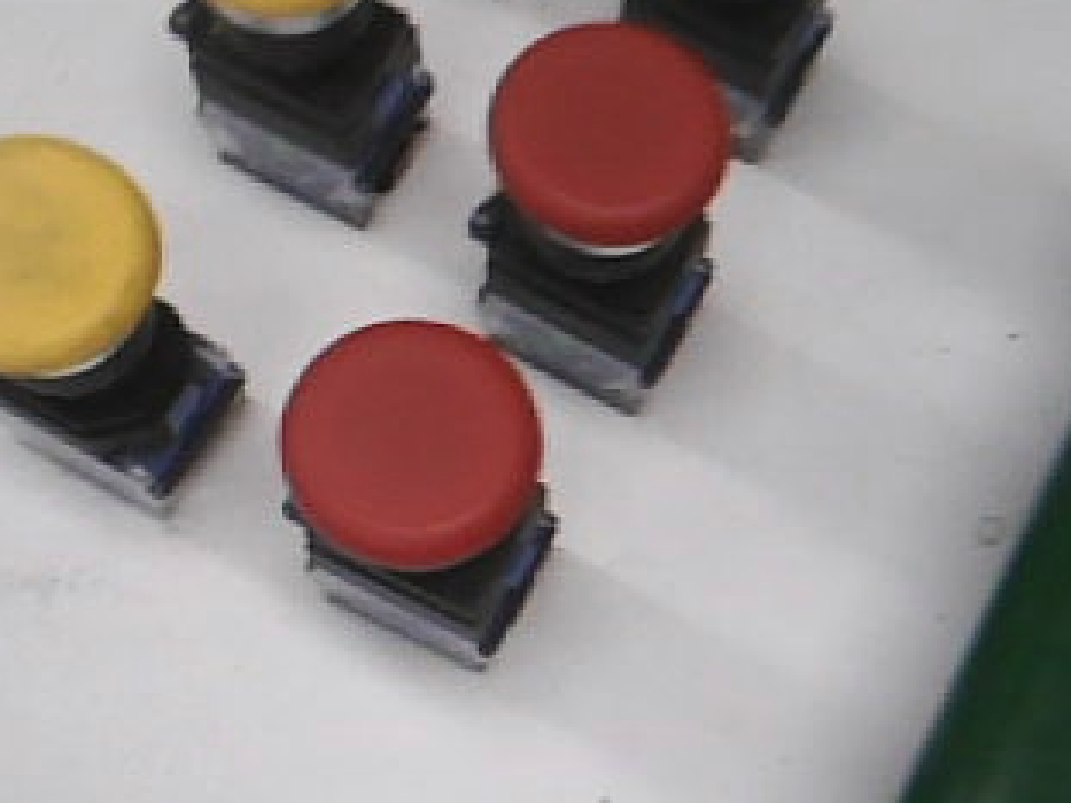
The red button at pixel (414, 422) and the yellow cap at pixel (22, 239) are 0.06 m apart.
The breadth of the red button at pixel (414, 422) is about 0.04 m.
